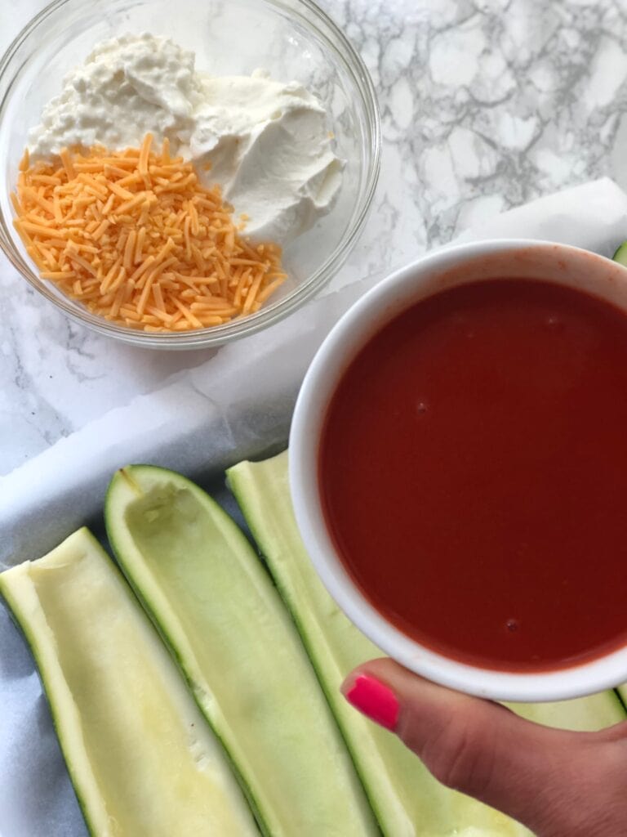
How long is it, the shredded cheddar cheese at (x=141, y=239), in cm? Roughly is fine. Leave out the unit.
10
